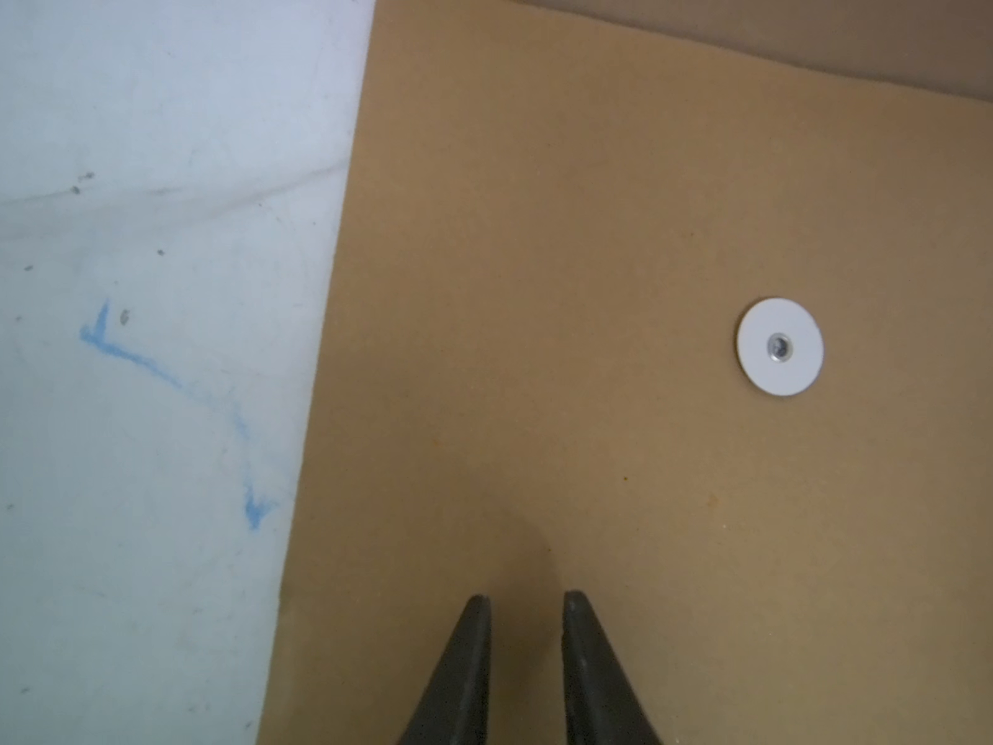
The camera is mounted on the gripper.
What is the remaining forward travel for the fingers to reach the white round button? In cm, please. Reply in plain English.
Still 4.1 centimeters.
In the wrist camera's image, what's the vertical gap between the white round button and the gripper's pointing direction? In cm, please. Reply in plain English.
A correction of 4.3 centimeters up.
How much lateral travel brings the tool tip in line with the white round button? In cm, please. Reply in plain English.
My estimate is 7.2 centimeters to the right.
